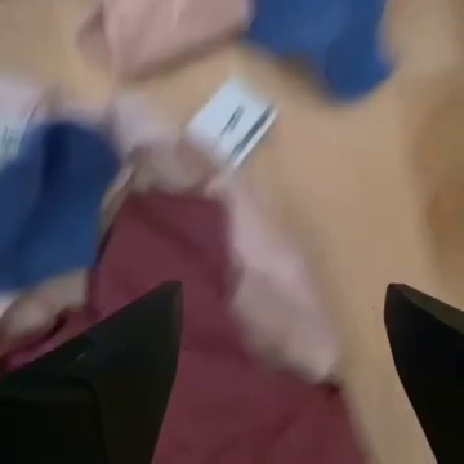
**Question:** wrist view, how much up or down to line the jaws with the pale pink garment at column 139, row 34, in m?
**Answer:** 0.077 up

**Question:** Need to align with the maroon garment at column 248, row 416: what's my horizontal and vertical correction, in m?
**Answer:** 0.011 left; 0.111 down

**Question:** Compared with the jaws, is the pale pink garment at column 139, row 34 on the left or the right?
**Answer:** left

